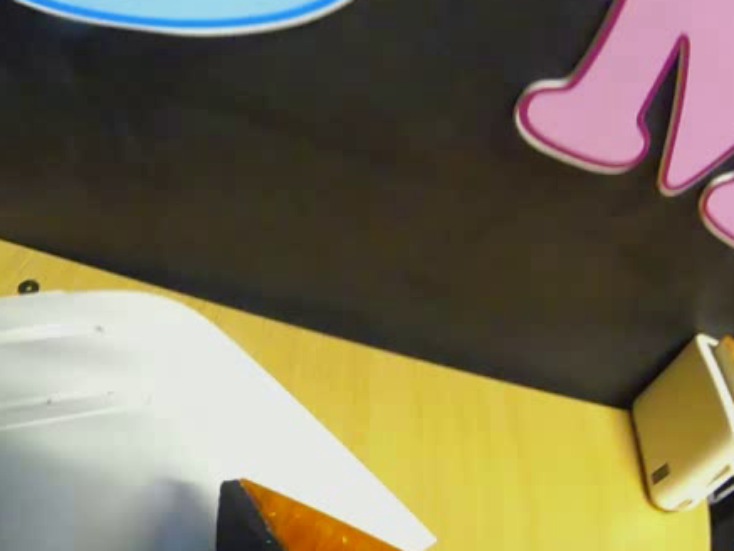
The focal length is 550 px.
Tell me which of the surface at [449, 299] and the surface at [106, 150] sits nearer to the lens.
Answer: the surface at [106, 150]
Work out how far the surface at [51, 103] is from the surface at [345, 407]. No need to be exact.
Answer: about 42 centimeters
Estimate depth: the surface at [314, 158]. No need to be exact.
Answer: about 37 centimeters
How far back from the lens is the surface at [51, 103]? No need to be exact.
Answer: about 32 centimeters
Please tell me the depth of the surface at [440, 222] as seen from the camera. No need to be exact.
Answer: about 43 centimeters
